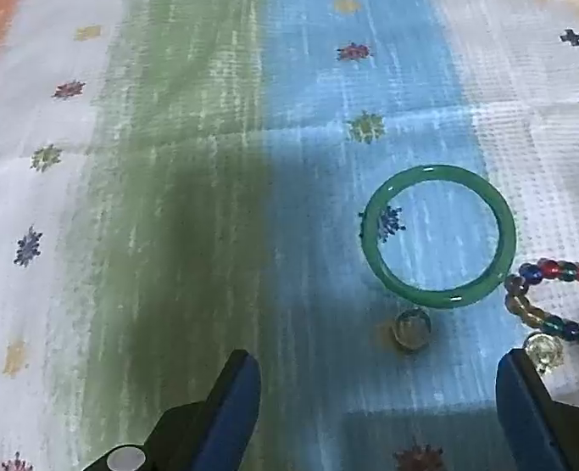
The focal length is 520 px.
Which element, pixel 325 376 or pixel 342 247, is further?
pixel 342 247

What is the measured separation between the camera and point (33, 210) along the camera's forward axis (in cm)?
26.8

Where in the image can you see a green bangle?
(438,237)

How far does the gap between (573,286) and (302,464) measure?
0.147 meters

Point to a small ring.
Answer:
[411,330]

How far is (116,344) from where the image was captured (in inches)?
8.98

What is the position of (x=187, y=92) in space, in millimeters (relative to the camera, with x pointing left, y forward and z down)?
(63, 301, -84)

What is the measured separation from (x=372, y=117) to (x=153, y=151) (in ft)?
0.403

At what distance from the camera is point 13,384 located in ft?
0.732

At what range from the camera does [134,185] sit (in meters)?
0.271

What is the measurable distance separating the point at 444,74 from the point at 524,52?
58mm

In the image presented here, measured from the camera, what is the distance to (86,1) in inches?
14.14

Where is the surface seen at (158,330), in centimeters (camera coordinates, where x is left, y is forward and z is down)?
(6.1, 23.1, 4.3)

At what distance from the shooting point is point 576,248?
22.6cm

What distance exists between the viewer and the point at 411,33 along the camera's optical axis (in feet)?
0.996

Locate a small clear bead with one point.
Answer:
(542, 351)

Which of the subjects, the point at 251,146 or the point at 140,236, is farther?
the point at 251,146

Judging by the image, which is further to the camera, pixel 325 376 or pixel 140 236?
pixel 140 236

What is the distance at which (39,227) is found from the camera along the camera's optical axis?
0.263m

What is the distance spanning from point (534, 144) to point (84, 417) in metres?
0.262
